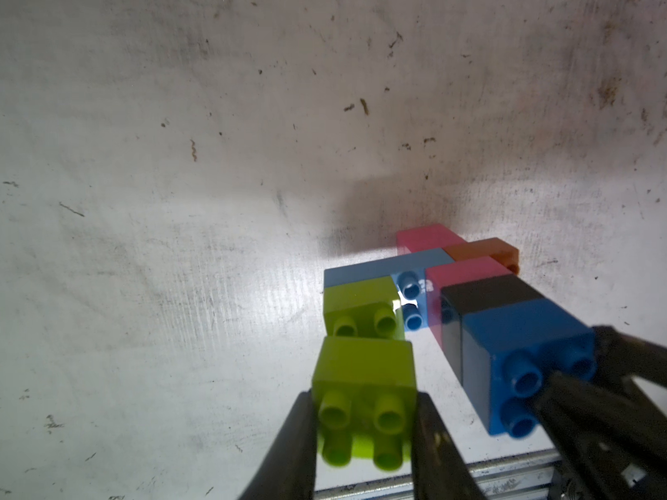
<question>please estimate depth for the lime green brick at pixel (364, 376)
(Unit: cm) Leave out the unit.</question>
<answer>9</answer>
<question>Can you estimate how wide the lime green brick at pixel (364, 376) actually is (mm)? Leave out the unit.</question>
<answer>31</answer>
